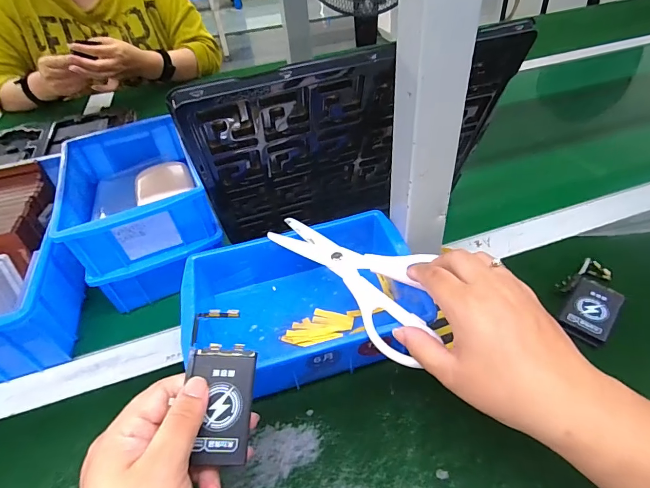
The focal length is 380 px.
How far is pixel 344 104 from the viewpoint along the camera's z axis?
0.32 meters

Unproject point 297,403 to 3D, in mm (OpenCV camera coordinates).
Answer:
(-23, 133, 330)

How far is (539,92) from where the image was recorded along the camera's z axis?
4.221ft

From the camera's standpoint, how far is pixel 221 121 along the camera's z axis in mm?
293

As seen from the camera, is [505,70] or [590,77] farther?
[590,77]

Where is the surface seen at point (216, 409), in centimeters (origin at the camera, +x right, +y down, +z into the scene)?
(-6.7, 10.1, 24.5)

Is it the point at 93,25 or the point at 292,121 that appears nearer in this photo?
the point at 292,121

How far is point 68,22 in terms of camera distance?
86.6 centimetres

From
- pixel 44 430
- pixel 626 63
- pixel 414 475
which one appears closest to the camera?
pixel 414 475

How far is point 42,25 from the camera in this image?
85.6cm

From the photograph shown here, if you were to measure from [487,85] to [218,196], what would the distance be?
0.28 meters

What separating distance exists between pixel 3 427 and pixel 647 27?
174.8 centimetres

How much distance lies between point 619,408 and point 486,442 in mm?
114

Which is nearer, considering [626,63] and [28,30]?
[28,30]

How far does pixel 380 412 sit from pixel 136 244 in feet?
0.89

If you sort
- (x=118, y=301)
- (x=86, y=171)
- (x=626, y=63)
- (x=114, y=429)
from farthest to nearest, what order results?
(x=626, y=63), (x=86, y=171), (x=118, y=301), (x=114, y=429)

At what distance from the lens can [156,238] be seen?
1.242ft

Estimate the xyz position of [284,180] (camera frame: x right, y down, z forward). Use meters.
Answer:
(-0.040, -0.064, 0.382)

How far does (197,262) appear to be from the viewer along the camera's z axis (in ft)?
1.21

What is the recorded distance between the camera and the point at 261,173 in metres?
0.36

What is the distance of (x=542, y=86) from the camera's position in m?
1.27

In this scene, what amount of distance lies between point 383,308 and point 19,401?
1.099 feet

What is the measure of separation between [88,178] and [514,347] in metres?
0.50
